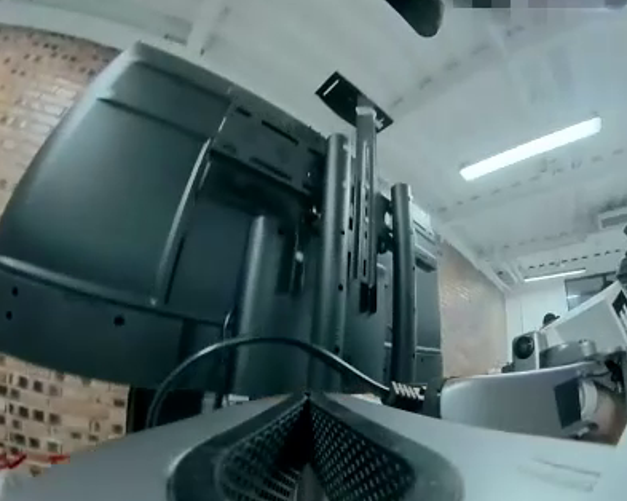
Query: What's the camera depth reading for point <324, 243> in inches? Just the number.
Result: 15
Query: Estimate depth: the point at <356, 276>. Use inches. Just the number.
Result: 18
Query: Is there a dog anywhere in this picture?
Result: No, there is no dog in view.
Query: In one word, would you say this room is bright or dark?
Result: Bright
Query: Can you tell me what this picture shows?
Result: It shows a low, wide-angle view of the backs of large dark screens mounted on black poles, in a room with brick walls and a white ceiling, with part of the gripper at the bottom edge.
